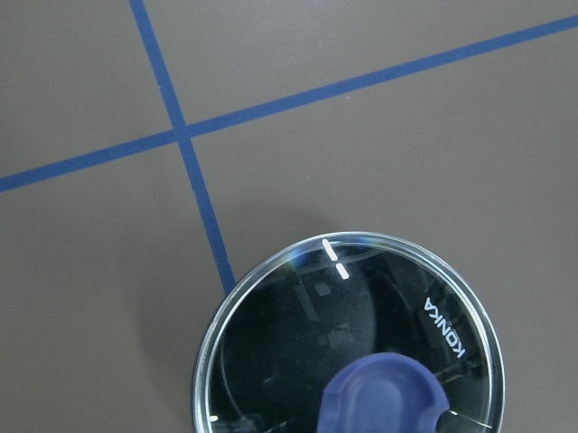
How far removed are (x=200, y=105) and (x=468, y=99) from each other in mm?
218

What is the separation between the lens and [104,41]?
1.035 feet

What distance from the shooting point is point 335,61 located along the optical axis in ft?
1.100

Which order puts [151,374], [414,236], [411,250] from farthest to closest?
[414,236], [151,374], [411,250]

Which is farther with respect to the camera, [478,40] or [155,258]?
[478,40]

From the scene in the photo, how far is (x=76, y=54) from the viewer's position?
0.312 meters

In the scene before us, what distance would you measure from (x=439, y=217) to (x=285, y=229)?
0.409 ft

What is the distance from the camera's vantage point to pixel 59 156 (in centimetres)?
30.7

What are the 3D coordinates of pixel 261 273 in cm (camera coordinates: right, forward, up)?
(-1.6, 24.3, -3.2)

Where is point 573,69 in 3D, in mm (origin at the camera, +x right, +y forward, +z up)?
(245, 360, 129)

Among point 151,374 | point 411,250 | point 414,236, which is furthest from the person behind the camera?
point 414,236

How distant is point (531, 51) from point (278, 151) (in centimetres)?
23.5

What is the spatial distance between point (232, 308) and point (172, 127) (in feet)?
0.512

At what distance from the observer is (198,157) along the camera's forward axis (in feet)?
1.044

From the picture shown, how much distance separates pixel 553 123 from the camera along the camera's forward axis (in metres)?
0.355

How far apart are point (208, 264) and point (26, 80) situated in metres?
0.190

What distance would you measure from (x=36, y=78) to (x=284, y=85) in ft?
0.602

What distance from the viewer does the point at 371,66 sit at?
33.9 cm

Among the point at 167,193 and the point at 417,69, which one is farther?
the point at 417,69

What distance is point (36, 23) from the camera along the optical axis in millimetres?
310

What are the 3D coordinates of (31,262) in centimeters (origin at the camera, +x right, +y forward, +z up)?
(-18.5, 30.0, -3.2)

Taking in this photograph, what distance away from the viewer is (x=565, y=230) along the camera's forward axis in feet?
1.148

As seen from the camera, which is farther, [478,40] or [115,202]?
[478,40]
